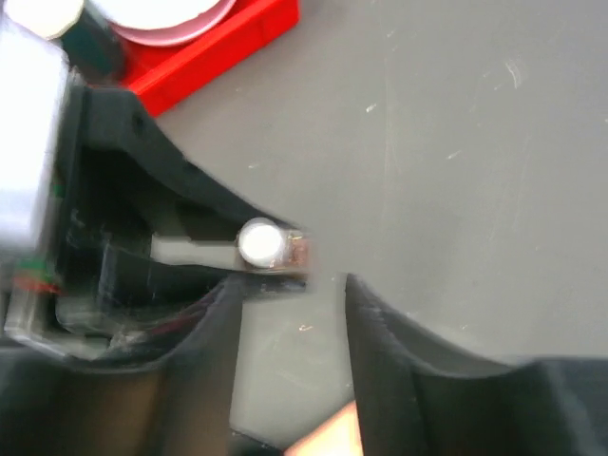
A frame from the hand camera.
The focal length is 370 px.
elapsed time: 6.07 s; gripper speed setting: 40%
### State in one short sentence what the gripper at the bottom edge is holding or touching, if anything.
The gripper's fingers don't appear to be holding anything.

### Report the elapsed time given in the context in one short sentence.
The elapsed time is 6.07 s.

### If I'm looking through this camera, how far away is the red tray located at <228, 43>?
Around 43.2 cm

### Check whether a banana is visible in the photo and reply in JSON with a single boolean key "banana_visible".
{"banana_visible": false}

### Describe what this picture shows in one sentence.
A blurry view past dark gripper fingers shows a scuffed grey surface with a red container at the top left, a dark object with a round white part at the left, and an orange-tan item at the bottom.

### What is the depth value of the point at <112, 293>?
Around 10.1 cm

